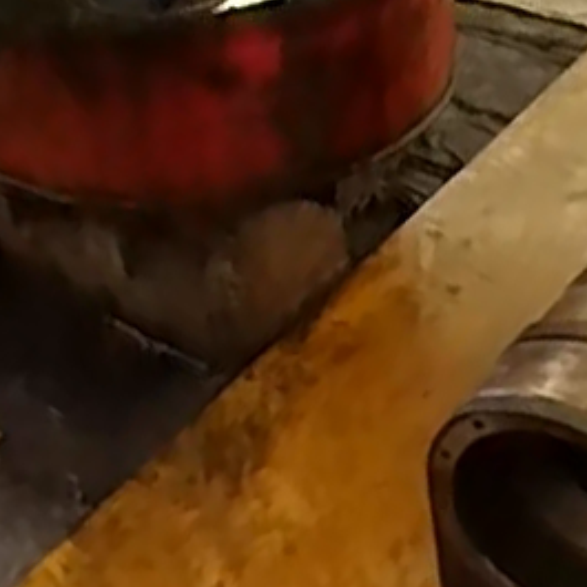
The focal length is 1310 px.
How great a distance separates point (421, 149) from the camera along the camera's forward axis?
1591mm

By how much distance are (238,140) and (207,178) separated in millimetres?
47

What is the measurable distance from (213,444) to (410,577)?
23.5cm

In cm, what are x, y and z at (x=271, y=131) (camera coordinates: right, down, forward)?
(-2.0, -14.6, 118.6)

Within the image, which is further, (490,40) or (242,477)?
(490,40)

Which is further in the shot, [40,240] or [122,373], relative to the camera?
[40,240]

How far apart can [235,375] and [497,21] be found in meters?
0.83

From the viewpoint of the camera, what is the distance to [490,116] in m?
1.65

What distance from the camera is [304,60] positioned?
3.793 feet

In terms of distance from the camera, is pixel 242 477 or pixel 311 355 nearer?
pixel 242 477

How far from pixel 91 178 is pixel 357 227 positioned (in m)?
0.44

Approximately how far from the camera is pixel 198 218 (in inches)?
49.11

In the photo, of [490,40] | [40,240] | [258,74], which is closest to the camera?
[258,74]

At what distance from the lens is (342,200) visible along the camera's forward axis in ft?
4.96

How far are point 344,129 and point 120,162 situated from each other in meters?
0.21

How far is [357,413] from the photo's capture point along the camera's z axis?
1257 mm

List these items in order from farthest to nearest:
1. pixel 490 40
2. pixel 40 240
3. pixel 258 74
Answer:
pixel 490 40 > pixel 40 240 > pixel 258 74

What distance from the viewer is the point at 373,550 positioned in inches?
43.84

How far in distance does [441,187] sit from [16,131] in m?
0.56

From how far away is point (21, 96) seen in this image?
116.8cm

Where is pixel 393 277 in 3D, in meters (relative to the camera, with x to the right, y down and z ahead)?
(0.107, -0.017, 1.411)

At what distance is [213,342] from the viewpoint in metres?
1.28

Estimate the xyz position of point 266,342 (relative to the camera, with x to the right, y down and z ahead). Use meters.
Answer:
(-0.027, 0.049, 1.323)
